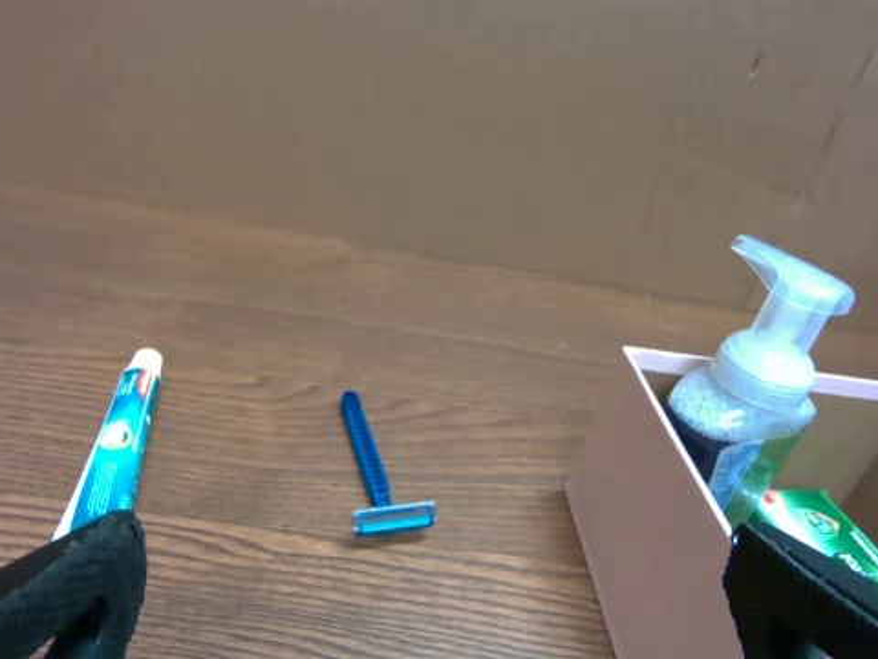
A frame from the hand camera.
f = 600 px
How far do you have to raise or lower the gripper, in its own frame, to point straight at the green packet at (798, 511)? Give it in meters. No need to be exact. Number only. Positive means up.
-0.17

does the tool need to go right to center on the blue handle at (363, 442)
no

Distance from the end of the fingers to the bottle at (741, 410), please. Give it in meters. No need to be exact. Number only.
0.22

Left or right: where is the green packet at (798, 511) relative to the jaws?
right

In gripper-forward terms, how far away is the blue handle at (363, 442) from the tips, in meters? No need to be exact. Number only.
0.22

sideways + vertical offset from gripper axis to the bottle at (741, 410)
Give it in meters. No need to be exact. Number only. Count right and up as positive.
[0.14, -0.08]

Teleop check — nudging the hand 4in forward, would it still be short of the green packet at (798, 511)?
yes

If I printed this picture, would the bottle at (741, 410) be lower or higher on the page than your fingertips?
higher

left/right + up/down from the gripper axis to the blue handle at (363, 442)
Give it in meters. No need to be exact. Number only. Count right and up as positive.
[-0.05, -0.14]

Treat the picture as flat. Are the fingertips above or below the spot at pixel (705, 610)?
above

